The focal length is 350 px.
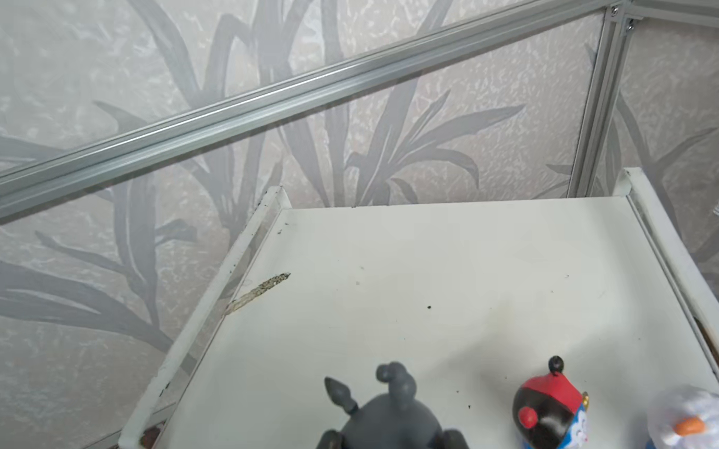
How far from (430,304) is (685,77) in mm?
555

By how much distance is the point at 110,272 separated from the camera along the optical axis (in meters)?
0.48

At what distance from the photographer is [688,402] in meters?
0.11

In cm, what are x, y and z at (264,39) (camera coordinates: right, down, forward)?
(-10.0, -18.7, 41.3)

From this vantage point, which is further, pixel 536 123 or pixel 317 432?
pixel 536 123

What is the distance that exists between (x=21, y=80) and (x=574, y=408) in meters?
0.49

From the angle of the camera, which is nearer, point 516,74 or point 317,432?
point 317,432

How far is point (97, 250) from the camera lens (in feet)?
1.52

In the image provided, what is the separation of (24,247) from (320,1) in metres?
0.42

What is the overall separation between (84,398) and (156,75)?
472 mm

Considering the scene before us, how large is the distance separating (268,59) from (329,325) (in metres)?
0.32

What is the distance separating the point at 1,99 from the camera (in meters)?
0.37

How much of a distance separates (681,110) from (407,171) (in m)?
0.42

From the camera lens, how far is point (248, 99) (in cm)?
40.4

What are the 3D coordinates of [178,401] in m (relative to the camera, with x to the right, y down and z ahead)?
(-0.107, 0.100, 0.216)

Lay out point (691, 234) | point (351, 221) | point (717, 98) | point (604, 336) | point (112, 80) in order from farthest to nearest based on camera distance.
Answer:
point (691, 234), point (717, 98), point (112, 80), point (351, 221), point (604, 336)

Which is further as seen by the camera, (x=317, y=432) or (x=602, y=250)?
(x=602, y=250)

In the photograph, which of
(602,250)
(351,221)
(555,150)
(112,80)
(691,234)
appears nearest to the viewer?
(602,250)

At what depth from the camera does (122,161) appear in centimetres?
39.3

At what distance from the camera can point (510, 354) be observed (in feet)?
0.60

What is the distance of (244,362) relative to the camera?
0.22m

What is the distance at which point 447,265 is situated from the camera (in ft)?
0.79

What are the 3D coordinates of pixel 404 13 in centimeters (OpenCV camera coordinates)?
(5.8, -24.0, 44.5)
